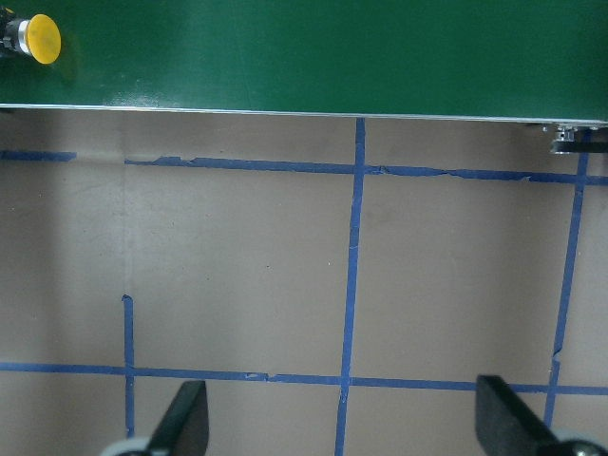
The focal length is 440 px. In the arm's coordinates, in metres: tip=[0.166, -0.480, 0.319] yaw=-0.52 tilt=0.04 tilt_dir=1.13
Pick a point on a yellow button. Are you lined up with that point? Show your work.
Yellow button: pixel (43, 38)
Spot straight below the gripper: (319, 258)
Gap right in the image ~ -0.230 m
Gap up in the image ~ 0.206 m
Image right, in the arm's axes = (cos(yaw), sin(yaw)) = (cos(-0.52), sin(-0.52)) = (0.868, -0.497)
Image up, in the arm's axes = (-sin(yaw), cos(yaw)) = (0.497, 0.868)
Move = gap right * image right + gap up * image up = -0.230 * (0.868, -0.497) + 0.206 * (0.497, 0.868) = (-0.097, 0.293) m
Target = tip + move = (0.166, -0.480) + (-0.097, 0.293) = (0.069, -0.187) m
Length of the move = sqrt((-0.097)**2 + 0.293**2) = 0.309 m
Lined up (within 0.02 m)? 0.309 >= 0.02, so no
